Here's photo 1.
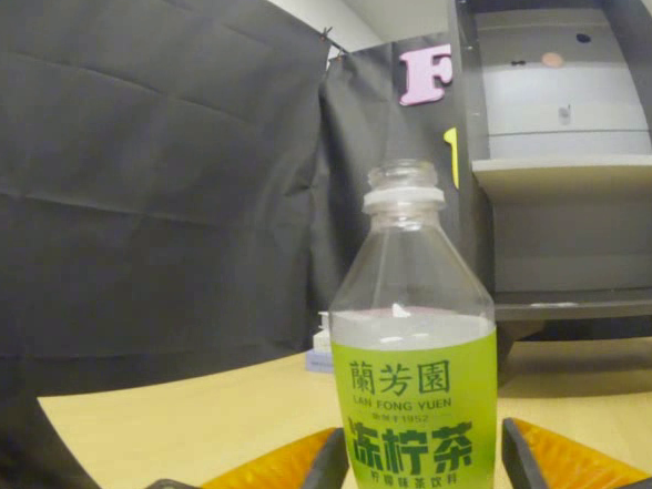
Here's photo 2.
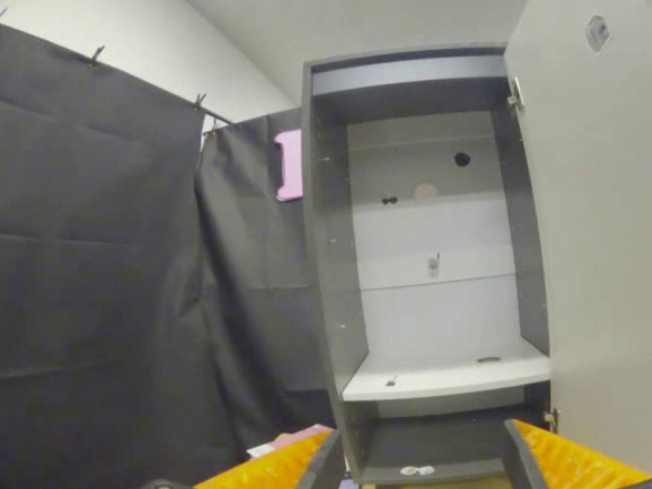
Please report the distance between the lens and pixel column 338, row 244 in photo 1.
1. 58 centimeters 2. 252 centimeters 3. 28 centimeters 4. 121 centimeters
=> 4
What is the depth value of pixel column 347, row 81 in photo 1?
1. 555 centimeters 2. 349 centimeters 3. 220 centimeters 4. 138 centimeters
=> 4
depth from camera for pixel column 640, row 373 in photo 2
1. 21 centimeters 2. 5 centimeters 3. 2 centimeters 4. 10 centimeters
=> 1
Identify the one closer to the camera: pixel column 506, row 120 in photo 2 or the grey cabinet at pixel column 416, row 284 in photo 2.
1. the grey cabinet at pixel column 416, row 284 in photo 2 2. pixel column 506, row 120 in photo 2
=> 2
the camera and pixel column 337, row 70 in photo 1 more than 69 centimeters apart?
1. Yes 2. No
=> 1
